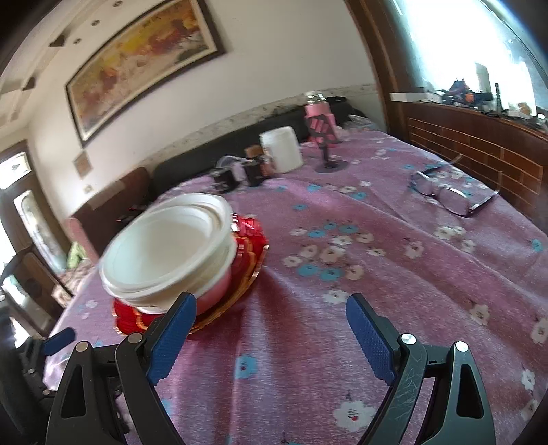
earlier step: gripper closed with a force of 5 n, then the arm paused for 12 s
(1) 36 inches: is the white jar at <283, 154> farther than that from the camera?
Solution: No.
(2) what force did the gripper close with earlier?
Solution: 5 n
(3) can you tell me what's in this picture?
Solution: a dining table with a purple floral tablecloth holding stacked bowls and plates, a pair of glasses, a white container and a pink bottle, with a black gripper in the foreground and a framed painting on the wall.
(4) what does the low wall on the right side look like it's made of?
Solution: reddish-brown brick or tile
(5) which of the surface at <362, 172> and the point at <329, 164> does the camera see from farther away
Solution: The point at <329, 164>.
(6) Answer this for the image: the surface at <215, 242> closer to the camera than the pink bottle at <317, 108>?
Solution: Yes.
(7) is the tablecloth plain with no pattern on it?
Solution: no, it has flowers on it
